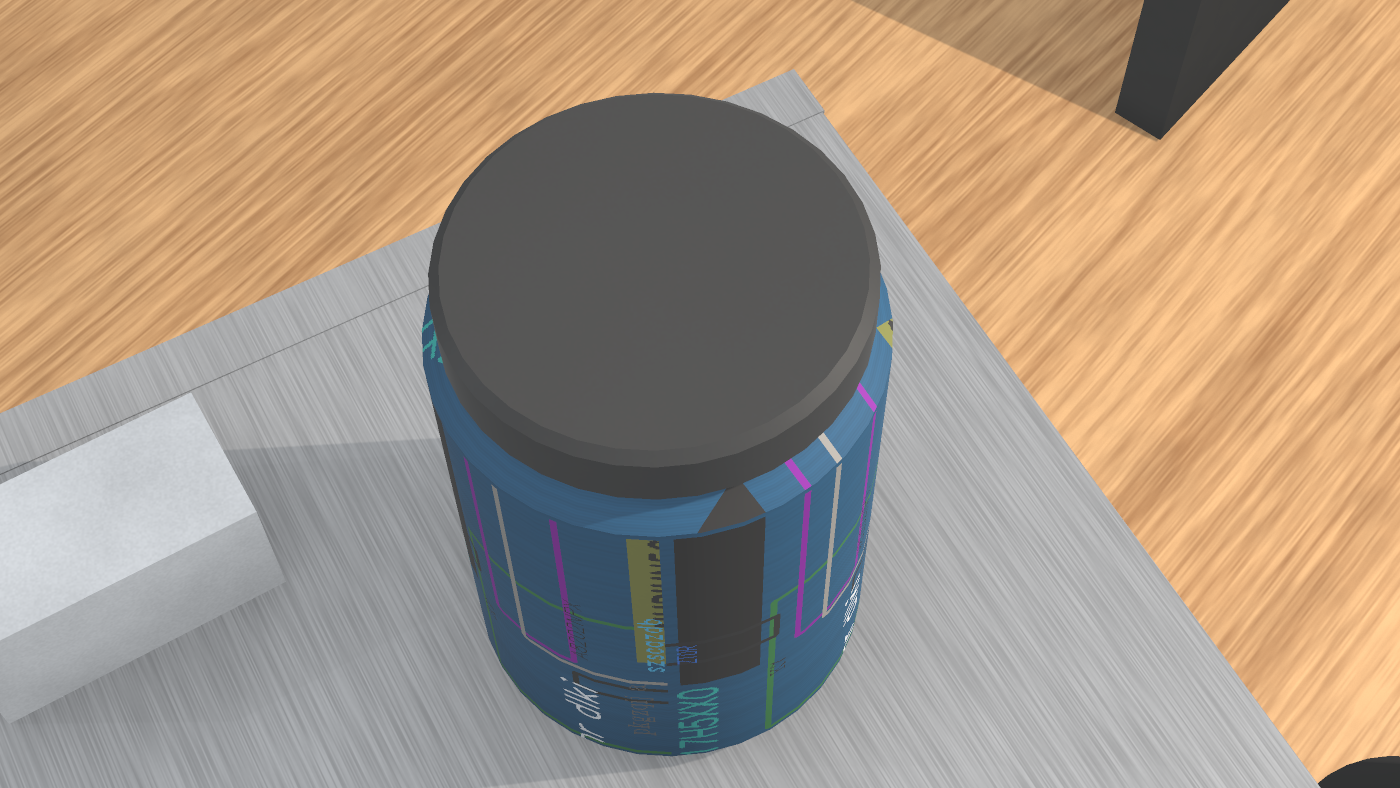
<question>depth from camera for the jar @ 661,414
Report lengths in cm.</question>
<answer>33.1</answer>
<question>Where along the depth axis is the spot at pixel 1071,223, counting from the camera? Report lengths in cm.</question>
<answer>174.8</answer>
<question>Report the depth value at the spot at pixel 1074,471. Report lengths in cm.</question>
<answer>47.0</answer>
